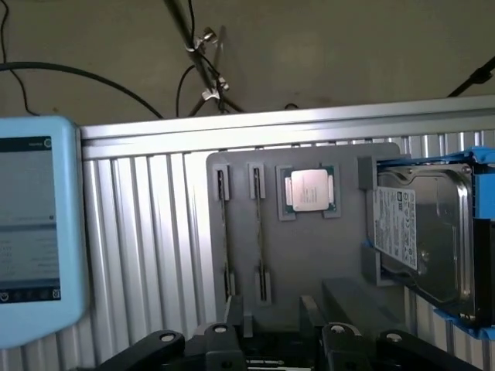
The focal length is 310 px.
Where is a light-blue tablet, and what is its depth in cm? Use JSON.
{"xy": [35, 224], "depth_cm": 30.2}
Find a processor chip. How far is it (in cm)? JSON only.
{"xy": [309, 189], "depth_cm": 31.1}
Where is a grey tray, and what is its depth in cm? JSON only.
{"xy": [309, 256], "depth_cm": 32.8}
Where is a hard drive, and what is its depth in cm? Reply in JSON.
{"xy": [429, 240], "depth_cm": 21.2}
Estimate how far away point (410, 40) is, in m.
1.180
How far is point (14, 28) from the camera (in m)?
1.177
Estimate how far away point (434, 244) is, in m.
0.207
